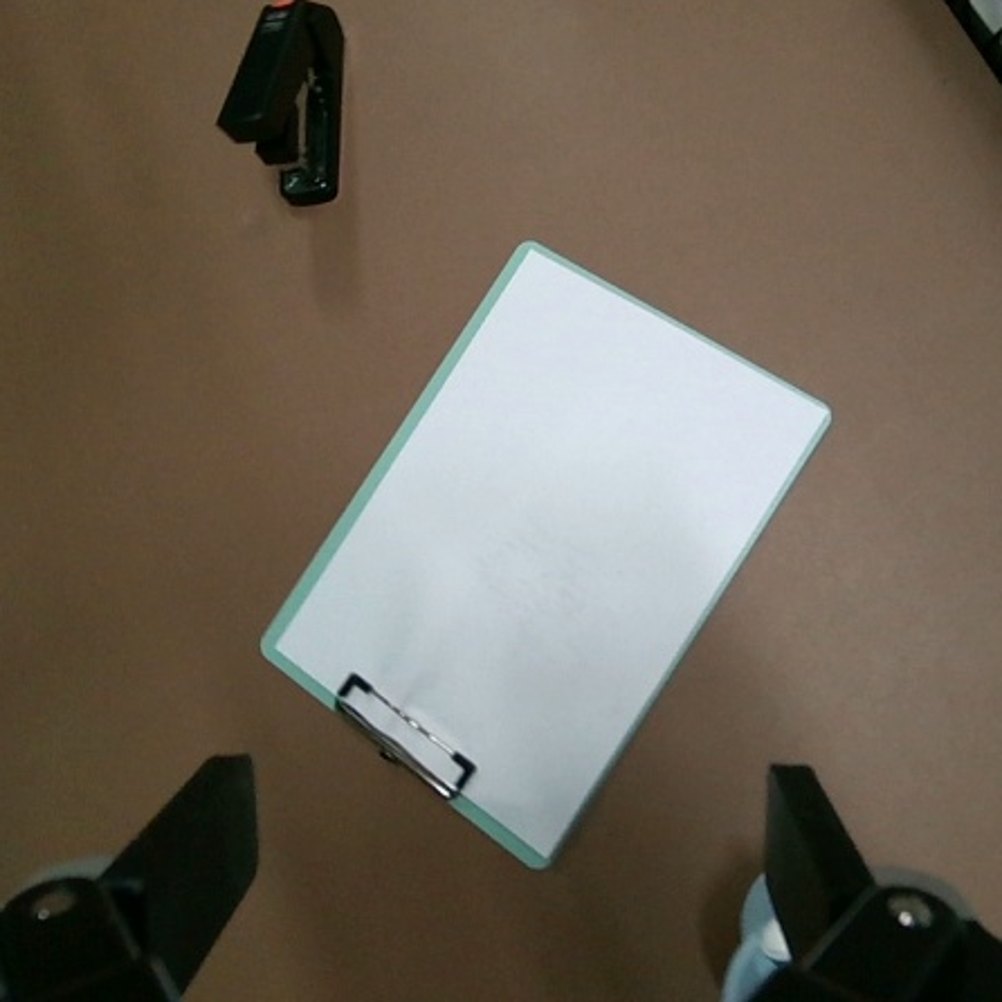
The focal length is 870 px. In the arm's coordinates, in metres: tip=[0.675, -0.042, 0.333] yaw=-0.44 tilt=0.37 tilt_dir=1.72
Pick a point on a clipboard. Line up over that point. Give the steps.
Clipboard: at (538, 547)
Going straight down, the gripper lands at: (679, 680)
Offset right in the picture ≈ -0.081 m
Offset up in the picture ≈ 0.078 m
Picture right, in the arm's axes = (cos(yaw), sin(yaw)) = (cos(-0.44), sin(-0.44)) = (0.905, -0.426)
Picture up, in the arm's axes = (-sin(yaw), cos(yaw)) = (0.426, 0.905)
Move = offset right × picture right + offset up × picture up = -0.081 × (0.905, -0.426) + 0.078 × (0.426, 0.905) = (-0.040, 0.105) m
Target = tip + move = (0.675, -0.042) + (-0.040, 0.105) = (0.635, 0.063) m
Distance to move = √((-0.040)² + 0.105²) = 0.112 m
Lined up before moving (within 0.02 m)? 0.112 ≥ 0.02, so no
